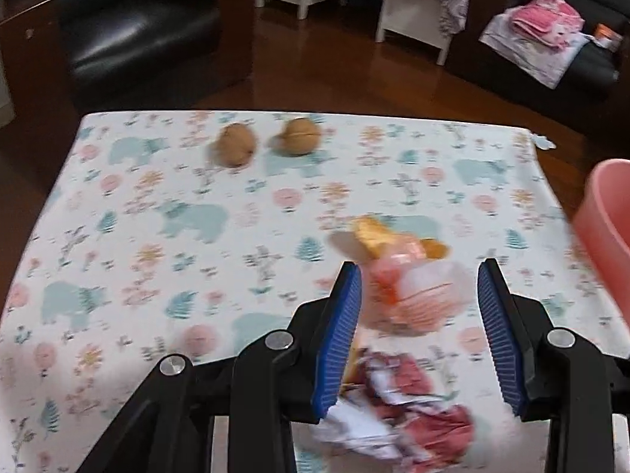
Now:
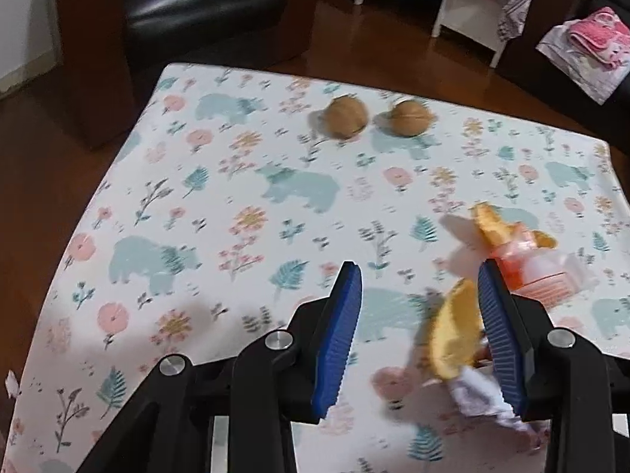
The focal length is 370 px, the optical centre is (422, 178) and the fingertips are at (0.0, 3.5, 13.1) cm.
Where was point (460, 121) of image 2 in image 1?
[357, 130]
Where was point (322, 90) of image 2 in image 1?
[219, 120]
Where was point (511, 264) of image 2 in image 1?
[386, 280]
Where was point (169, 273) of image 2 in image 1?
[85, 312]
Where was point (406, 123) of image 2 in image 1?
[295, 142]
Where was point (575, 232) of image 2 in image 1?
[485, 232]
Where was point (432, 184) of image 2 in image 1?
[321, 200]
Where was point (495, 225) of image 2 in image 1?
[384, 237]
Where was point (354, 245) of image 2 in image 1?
[238, 272]
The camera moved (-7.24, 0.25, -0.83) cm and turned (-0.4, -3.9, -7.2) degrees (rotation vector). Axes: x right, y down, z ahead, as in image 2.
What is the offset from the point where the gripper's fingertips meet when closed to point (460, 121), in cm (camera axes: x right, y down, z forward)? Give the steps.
Match in image 1: (357, 130)
Lens distortion: small
With the camera's turn undone = (357, 130) rotated by (0.4, 3.9, 7.2) degrees = (389, 122)
Disparity in x = 389 - 460 = -71 px
Pixels from centre = 389 - 422 = -33 px
Depth = (focal length × move right - pixels from centre × move ahead) / disparity = (370 × (-7.24) - (-33) × (-0.83)) / (-71) = (-2678.8 - 27.39) / (-71) = -2706.19 / (-71) = 38.1 cm
Right of the camera = (x - centre x) × depth / focal length = (460 - 422) × 38.1 / 370 = 3.9 cm
Down from the camera = (y - centre y) × depth / focal length = (121 - 178) × 38.1 / 370 = -5.9 cm
Offset = (right, down, depth) - fingertips = (3.9, -5.9, 38.1) - (0.0, 3.5, 13.1) = (3.9, -9.4, 25.0) cm
Would closing now pinch that exact spot? no
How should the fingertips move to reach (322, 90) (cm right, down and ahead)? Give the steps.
Match in image 1: (219, 120)
Lens distortion: too large to triangulate
Depth ≈ 34.6 cm
Right of the camera ≈ -9.8 cm
Down from the camera ≈ -8.6 cm
Offset = (right, down, depth) - fingertips = (-9.8, -8.6, 34.6) - (0.0, 3.5, 13.1) = (-9.8, -12.1, 21.5) cm
Would closing now pinch that exact spot? no
